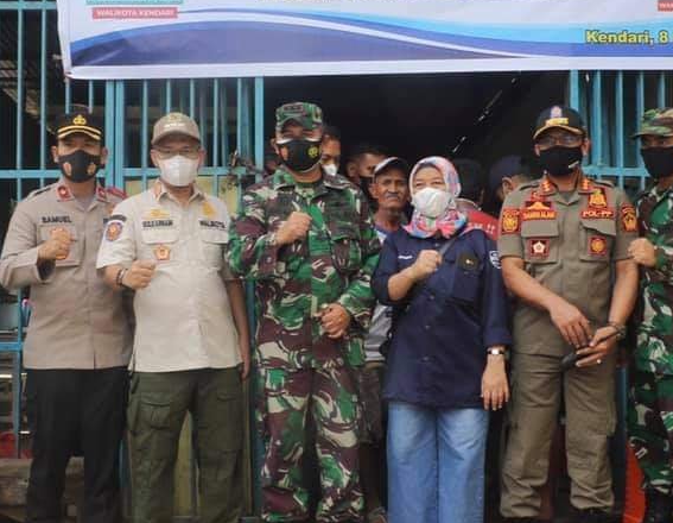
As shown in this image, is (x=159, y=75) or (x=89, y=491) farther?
(x=159, y=75)

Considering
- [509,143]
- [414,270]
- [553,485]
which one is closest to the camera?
[414,270]

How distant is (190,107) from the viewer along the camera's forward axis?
4416 mm

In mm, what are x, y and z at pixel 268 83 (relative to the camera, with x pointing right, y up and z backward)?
(-532, 1404, -6310)

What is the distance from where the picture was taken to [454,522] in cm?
344

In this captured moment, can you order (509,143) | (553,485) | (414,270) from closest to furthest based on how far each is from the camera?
(414,270) < (553,485) < (509,143)

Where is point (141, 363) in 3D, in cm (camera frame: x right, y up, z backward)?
(-83, -43, -342)

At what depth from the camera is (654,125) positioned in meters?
3.54

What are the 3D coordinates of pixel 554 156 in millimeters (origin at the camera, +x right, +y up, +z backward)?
(968, 465, -3491)

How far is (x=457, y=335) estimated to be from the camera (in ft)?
11.3

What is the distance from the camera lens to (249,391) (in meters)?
4.22

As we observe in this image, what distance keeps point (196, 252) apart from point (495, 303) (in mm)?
1331

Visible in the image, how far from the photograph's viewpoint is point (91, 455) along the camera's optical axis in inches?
139

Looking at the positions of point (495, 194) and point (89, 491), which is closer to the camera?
point (89, 491)

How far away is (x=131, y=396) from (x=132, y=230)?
722mm

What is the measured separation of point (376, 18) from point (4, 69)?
13.4ft

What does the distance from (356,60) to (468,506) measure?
2.32 m

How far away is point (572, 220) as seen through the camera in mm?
3487

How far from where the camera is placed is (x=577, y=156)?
350cm

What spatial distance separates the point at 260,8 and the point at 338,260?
1.57 metres

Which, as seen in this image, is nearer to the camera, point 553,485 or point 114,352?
point 114,352

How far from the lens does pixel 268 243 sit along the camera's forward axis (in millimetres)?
3376

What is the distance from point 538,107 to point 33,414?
614 cm
